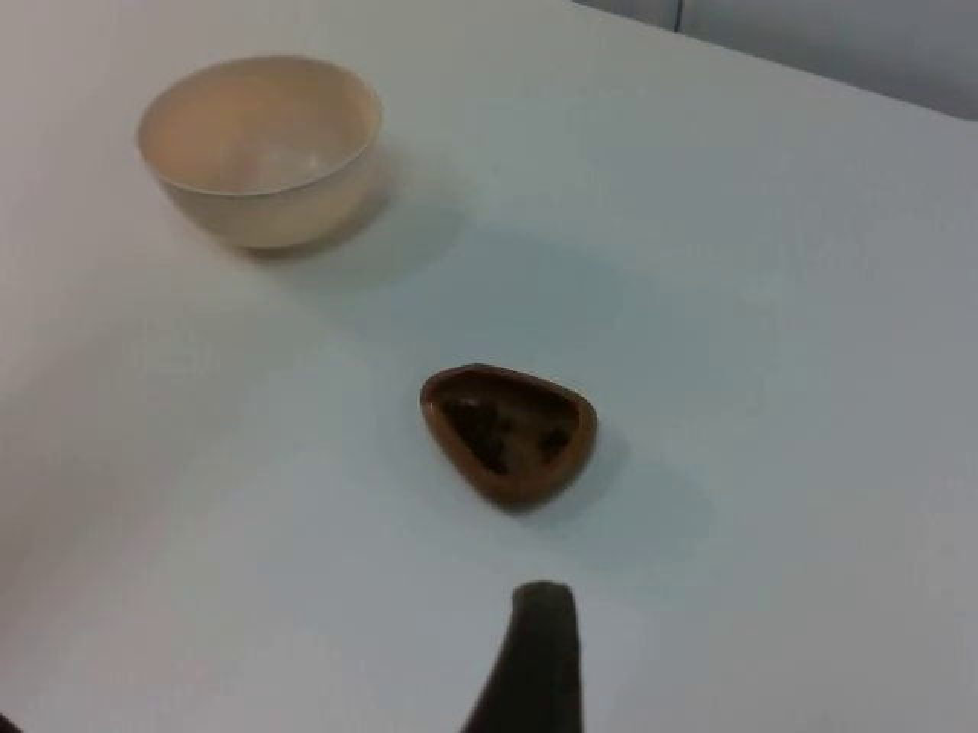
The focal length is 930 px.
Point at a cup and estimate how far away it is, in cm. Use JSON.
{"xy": [508, 432], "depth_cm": 47.9}
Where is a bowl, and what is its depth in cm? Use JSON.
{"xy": [262, 145], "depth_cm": 62.6}
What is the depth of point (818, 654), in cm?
40.7
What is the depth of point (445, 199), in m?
0.618
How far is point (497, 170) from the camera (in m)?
0.637
